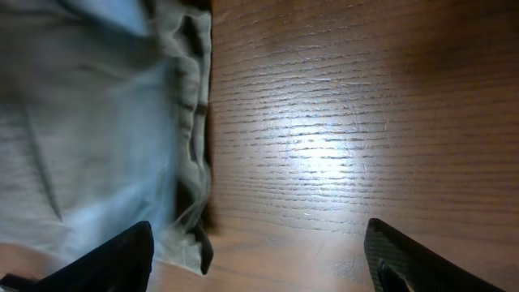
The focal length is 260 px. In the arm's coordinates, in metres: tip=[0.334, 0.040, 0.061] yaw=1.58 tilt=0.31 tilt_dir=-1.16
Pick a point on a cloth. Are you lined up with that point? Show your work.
Cloth: pixel (103, 68)
Spot straight below the gripper: (294, 140)
Error right in the picture ~ -0.127 m
Error up in the picture ~ 0.033 m
Picture right, in the arm's axes = (cos(yaw), sin(yaw)) = (cos(1.58), sin(1.58)) = (-0.009, 1.000)
Picture up, in the arm's axes = (-sin(yaw), cos(yaw)) = (-1.000, -0.009)
Move = error right * picture right + error up * picture up = -0.127 * (-0.009, 1.000) + 0.033 * (-1.000, -0.009) = (-0.032, -0.127) m
New position = tip + move = (0.334, 0.040) + (-0.032, -0.127) = (0.302, -0.087) m
Length of the move = sqrt((-0.032)**2 + (-0.127)**2) = 0.131 m
Lined up (within 0.02 m)? 0.131 >= 0.02, so no
